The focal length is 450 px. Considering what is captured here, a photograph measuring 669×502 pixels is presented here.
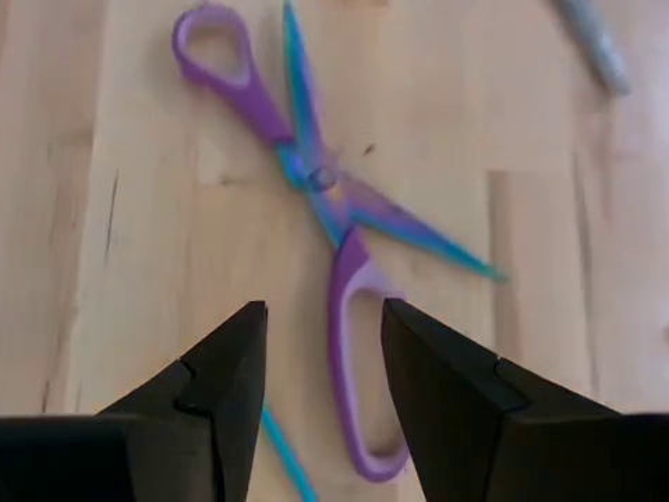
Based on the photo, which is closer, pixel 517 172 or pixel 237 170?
pixel 237 170

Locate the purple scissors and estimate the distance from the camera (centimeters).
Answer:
(326,209), 19.7 centimeters

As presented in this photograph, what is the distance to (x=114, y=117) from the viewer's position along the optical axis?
0.627 ft

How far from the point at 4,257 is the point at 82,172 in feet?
0.155

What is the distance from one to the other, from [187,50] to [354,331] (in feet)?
0.478

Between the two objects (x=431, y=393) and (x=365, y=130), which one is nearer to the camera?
(x=431, y=393)

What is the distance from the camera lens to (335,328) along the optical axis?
18.8 cm

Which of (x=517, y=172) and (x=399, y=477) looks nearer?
(x=399, y=477)

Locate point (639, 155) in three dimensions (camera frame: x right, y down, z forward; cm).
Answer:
(14.5, -4.6, 23.1)

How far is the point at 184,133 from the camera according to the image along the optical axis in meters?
0.195

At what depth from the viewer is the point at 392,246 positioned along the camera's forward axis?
0.203m

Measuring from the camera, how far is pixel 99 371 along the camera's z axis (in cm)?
17.4

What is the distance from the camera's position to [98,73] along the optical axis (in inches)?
7.61

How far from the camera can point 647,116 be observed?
0.236m

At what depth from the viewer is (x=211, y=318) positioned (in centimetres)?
18.4

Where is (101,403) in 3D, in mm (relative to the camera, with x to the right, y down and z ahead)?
(-93, 61, 172)

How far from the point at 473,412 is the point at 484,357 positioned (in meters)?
0.013

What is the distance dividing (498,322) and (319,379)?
8.2cm
